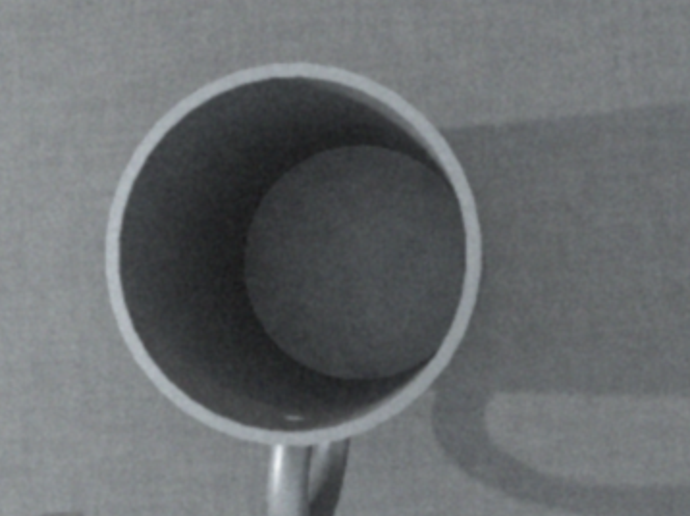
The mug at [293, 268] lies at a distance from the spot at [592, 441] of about 11.5 cm.
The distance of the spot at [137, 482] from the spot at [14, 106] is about 14.1 cm.
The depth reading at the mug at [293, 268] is 31.2 cm.
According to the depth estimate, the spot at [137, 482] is 32.4 cm from the camera.
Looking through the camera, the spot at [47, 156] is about 33.2 cm away.
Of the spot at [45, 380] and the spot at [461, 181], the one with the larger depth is the spot at [45, 380].
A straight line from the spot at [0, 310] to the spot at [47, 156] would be 5.8 cm long.
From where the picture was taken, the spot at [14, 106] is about 33.4 cm away.
